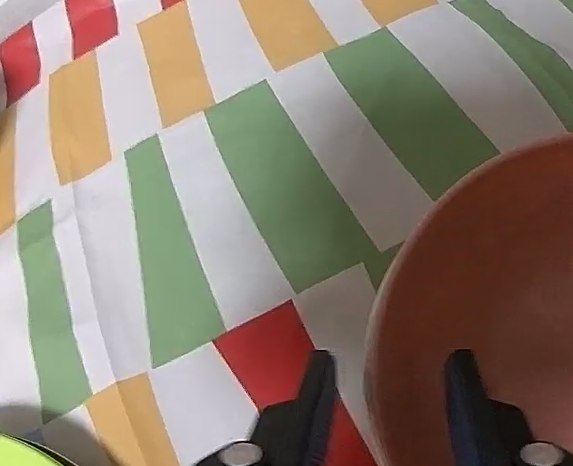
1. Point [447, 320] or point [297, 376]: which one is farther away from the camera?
point [297, 376]
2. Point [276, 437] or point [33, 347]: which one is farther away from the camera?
point [33, 347]
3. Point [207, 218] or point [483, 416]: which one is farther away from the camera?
point [207, 218]
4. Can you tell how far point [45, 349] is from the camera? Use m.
0.213
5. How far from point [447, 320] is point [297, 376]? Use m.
0.072
